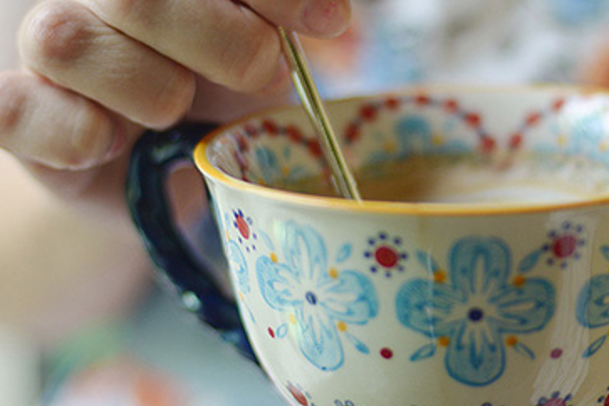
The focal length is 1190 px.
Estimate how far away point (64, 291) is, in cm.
44.0
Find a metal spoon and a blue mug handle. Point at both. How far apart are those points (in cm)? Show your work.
Metal spoon: pixel (319, 118), depth ≈ 26.4 cm
Blue mug handle: pixel (168, 234), depth ≈ 27.7 cm
Gap across the image ≈ 4.5 cm
Depth gap = 27.7 − 26.4 = 1.3 cm
Distance = √(gap across the image² + depth gap²) = √(4.5² + 1.3²) = 4.7 cm
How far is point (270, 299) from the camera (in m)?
0.233
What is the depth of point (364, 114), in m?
0.306
